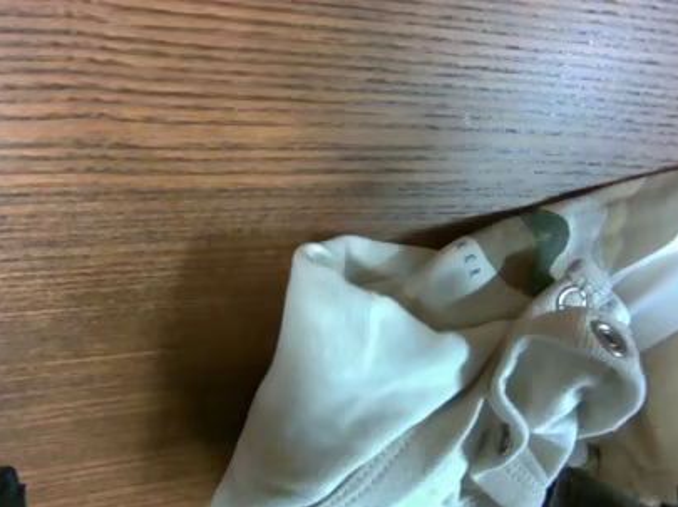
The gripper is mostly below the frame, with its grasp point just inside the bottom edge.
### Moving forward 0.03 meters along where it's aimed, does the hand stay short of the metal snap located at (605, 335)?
yes

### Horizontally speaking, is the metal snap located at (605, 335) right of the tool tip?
yes

